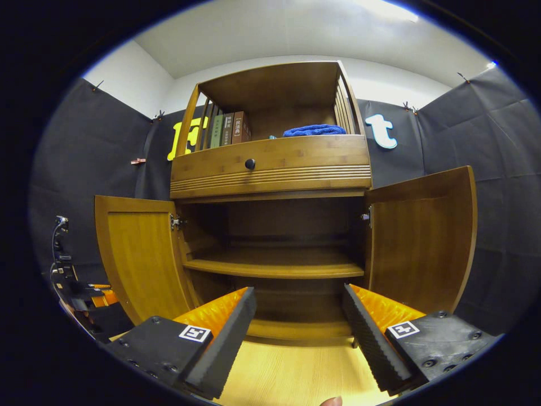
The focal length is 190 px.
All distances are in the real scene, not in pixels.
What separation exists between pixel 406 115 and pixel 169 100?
1749 millimetres

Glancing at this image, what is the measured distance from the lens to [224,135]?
0.677 metres

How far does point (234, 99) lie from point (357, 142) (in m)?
0.610

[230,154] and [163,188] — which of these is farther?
[163,188]

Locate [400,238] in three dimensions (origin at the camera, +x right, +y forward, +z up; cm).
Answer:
(21.1, 23.4, -6.7)

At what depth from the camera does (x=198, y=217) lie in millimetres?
587

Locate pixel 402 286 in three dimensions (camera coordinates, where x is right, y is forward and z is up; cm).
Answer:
(21.1, 20.8, -15.7)

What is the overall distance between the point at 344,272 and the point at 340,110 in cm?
68.8

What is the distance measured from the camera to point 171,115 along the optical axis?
3.112ft

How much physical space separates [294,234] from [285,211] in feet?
0.397

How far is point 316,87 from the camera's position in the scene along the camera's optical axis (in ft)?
2.005

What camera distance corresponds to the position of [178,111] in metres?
0.953

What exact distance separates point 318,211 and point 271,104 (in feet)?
2.052

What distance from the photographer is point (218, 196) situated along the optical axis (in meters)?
0.441

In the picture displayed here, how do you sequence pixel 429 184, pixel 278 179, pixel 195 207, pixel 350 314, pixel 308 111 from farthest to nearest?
pixel 308 111 → pixel 195 207 → pixel 278 179 → pixel 429 184 → pixel 350 314

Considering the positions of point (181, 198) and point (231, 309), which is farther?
point (181, 198)

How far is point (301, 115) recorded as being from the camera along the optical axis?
0.800 m

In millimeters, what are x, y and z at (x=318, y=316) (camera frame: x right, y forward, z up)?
(169, 552, -496)

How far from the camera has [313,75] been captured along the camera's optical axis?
20.82 inches

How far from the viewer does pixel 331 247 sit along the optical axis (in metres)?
0.672

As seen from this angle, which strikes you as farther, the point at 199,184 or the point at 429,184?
the point at 199,184

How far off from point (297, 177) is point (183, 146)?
378 millimetres

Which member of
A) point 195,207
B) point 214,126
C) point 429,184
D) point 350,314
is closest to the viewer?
point 350,314
